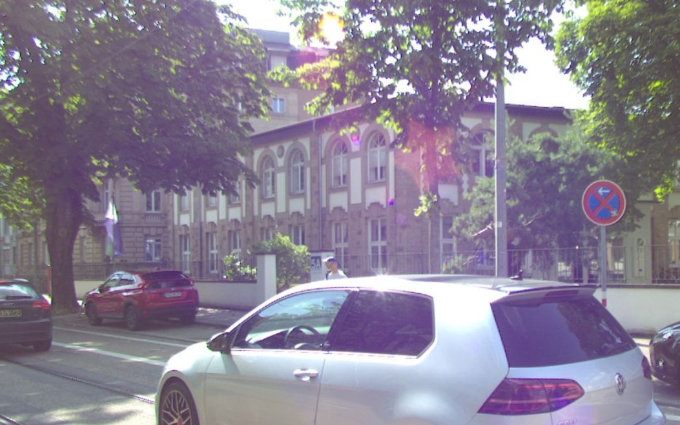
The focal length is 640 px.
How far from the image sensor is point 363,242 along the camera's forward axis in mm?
27347

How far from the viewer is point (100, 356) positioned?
12287mm

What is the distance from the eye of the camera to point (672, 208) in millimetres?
28148

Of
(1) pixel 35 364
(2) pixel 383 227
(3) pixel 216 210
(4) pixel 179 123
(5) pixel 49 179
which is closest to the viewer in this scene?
(1) pixel 35 364

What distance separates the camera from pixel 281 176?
3216cm

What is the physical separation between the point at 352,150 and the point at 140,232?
85.9ft

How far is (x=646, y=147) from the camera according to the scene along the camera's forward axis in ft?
66.5

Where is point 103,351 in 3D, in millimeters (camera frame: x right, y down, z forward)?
(-4672, 2720, 13402)

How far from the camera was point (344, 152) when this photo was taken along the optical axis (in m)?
29.0

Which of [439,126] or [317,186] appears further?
[317,186]

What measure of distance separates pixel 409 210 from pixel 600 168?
864cm

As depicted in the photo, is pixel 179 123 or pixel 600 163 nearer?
pixel 600 163

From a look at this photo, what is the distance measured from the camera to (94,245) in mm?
49747

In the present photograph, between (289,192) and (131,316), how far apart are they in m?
14.3

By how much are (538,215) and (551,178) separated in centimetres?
141

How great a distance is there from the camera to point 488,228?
58.6ft

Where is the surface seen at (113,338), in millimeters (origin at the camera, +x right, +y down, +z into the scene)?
(-5723, 3141, 17158)

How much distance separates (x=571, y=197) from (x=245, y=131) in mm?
11858

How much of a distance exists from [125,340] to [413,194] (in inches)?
505

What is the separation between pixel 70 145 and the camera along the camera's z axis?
90.1 feet

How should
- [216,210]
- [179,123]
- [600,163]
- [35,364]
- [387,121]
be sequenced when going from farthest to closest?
[216,210]
[179,123]
[600,163]
[35,364]
[387,121]

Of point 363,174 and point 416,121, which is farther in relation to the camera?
point 363,174

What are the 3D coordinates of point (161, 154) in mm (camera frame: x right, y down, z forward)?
(-5867, -1870, 22755)
